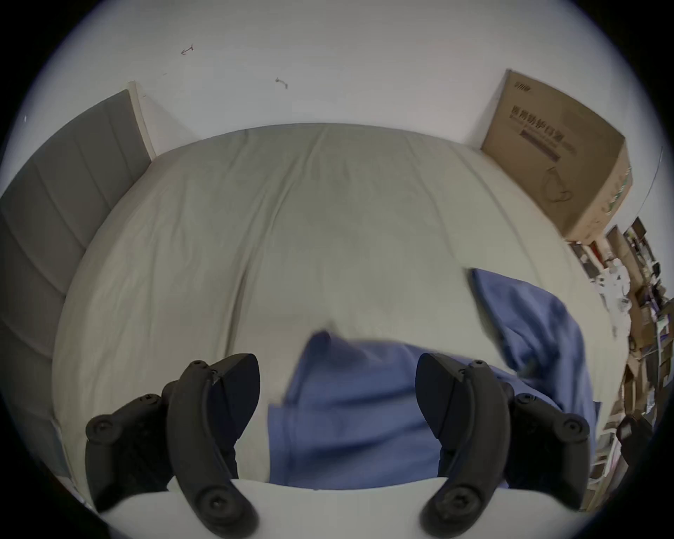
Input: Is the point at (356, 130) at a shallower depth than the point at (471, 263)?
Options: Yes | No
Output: No
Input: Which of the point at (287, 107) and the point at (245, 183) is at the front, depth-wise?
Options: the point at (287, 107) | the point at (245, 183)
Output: the point at (245, 183)
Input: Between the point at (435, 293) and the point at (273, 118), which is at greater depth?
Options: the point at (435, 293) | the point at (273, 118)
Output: the point at (273, 118)
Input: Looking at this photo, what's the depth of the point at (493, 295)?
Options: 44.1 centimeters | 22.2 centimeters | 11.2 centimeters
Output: 22.2 centimeters
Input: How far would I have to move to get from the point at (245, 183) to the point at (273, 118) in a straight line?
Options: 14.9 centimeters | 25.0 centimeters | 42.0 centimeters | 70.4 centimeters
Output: 42.0 centimeters
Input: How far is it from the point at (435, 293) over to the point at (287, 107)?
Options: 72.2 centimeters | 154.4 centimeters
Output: 72.2 centimeters
